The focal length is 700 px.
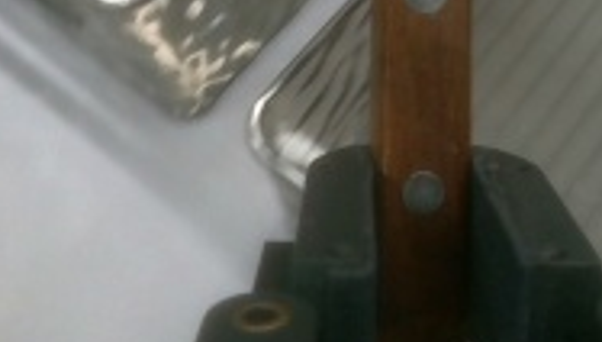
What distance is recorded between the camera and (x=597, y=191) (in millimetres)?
228

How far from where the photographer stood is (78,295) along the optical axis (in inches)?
9.05

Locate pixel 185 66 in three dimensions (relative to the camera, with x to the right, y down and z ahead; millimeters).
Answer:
(-34, -31, 212)

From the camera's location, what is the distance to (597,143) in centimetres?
23.3

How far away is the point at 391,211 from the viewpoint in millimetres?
85

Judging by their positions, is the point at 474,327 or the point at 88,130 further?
the point at 88,130

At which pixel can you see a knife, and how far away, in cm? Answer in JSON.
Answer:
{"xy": [420, 72], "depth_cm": 8.3}

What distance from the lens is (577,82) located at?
241 millimetres

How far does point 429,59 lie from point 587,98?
17.8cm

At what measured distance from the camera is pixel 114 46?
209 mm

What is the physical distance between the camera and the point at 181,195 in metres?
0.238

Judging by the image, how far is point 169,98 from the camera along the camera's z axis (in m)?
0.229

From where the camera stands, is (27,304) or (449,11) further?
(27,304)

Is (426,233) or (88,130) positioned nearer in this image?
(426,233)

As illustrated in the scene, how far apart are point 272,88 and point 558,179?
0.382ft

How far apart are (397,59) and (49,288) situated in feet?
0.594

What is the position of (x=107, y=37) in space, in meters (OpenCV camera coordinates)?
(-0.054, -0.038, 0.204)
